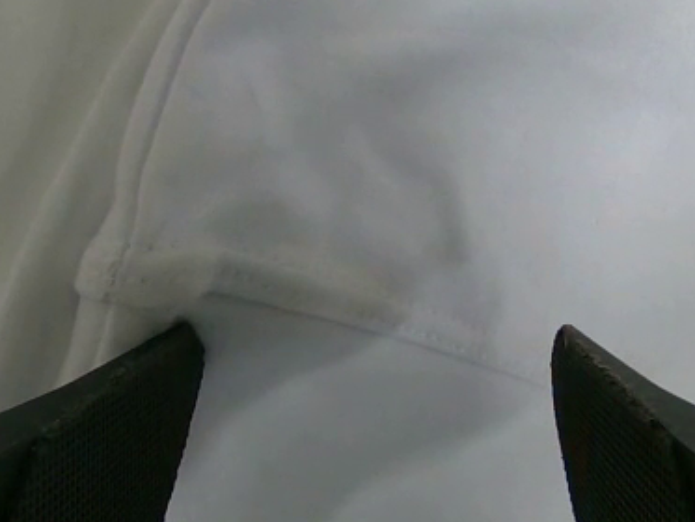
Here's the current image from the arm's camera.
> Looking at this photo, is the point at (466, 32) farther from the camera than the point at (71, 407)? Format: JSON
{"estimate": true}
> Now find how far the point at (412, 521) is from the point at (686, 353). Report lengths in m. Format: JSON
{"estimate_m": 0.094}
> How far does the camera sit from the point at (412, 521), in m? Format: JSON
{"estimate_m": 0.184}
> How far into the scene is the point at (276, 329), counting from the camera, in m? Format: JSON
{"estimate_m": 0.149}
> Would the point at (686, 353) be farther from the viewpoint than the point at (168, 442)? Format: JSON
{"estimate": true}
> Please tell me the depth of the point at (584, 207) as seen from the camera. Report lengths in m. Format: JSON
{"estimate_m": 0.176}
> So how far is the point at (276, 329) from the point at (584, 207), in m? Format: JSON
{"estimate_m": 0.081}
